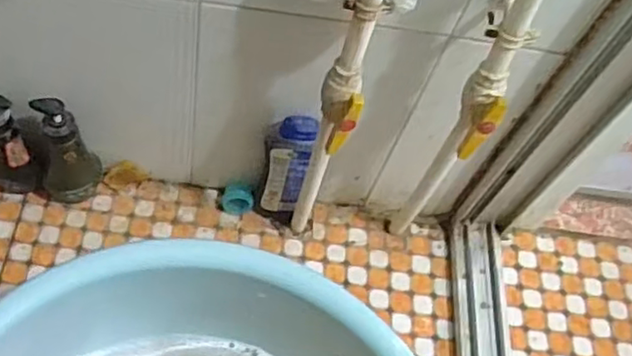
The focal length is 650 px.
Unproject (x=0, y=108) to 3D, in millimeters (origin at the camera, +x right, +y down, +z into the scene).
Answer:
(-370, -82, 722)

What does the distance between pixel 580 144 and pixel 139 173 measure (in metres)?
0.562

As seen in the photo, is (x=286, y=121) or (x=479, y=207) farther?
(x=479, y=207)

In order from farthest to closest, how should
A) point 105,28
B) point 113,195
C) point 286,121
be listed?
point 113,195 → point 286,121 → point 105,28

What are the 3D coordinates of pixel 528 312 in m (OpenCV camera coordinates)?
(0.281, 0.181, 0.901)

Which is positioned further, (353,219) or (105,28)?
(353,219)

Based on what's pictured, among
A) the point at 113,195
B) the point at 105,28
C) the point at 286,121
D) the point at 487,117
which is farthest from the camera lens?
the point at 113,195

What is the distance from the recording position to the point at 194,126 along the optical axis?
79.7 centimetres

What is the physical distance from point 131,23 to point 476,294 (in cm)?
55.2

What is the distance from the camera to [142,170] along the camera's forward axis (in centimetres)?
89.8

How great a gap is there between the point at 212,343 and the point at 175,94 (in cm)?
29.6

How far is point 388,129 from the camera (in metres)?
0.786

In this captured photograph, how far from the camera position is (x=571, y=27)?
0.648 metres

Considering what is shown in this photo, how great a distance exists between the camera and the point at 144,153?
861 mm

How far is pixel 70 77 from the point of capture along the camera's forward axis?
0.753m

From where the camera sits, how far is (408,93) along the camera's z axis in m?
0.733

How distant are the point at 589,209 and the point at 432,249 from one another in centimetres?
24.6

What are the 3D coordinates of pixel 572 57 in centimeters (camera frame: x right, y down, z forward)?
(24.8, -11.7, 67.3)

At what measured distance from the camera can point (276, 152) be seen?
781mm

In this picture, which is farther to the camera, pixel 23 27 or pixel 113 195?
pixel 113 195

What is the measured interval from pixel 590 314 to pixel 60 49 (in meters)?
0.767

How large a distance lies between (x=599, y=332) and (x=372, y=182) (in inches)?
14.17

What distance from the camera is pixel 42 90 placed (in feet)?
2.474
